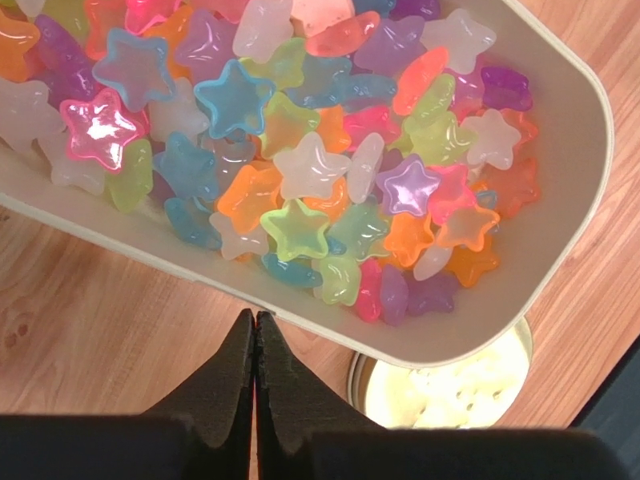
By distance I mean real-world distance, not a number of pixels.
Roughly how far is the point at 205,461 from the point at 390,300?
0.505 ft

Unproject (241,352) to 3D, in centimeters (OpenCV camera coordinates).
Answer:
(-1.7, 2.4, 10.9)

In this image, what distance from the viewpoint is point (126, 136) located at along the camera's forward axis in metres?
0.135

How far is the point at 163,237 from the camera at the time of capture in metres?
0.142

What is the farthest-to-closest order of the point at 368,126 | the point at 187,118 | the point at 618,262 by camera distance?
the point at 618,262, the point at 368,126, the point at 187,118

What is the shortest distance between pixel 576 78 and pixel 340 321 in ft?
0.323

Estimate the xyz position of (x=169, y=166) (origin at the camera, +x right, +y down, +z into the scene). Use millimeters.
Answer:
(-42, -20, 141)

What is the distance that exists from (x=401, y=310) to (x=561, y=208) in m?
0.062

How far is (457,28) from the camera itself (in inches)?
6.14

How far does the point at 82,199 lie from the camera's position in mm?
133

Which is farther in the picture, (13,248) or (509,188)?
(509,188)

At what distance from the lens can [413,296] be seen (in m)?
0.195

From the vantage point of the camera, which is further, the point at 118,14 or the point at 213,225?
the point at 213,225

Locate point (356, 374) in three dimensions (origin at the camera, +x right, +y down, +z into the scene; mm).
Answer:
(14, 56, 216)

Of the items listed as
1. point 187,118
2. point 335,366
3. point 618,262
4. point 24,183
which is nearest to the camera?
point 24,183

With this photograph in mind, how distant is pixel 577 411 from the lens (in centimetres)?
28.9

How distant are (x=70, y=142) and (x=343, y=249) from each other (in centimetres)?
8.9

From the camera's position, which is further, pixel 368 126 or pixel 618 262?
pixel 618 262

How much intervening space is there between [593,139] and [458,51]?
5.1 cm

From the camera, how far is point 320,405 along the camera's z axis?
0.273 feet

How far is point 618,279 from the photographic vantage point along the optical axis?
263mm

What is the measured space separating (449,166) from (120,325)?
124 mm

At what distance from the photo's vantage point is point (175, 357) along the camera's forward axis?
18.4cm
